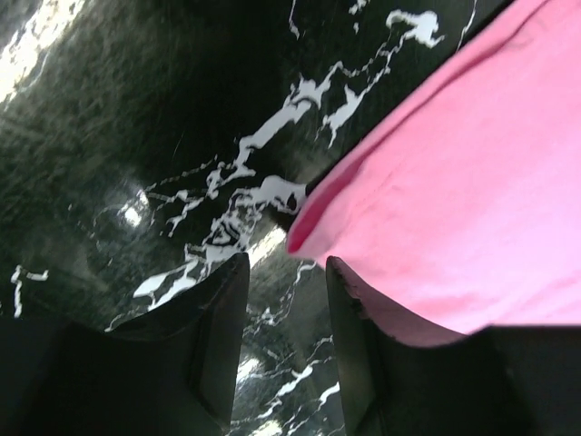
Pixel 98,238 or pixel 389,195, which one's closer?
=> Pixel 98,238.
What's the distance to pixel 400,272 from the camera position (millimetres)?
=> 184 mm.
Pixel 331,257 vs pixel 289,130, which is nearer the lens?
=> Pixel 289,130.
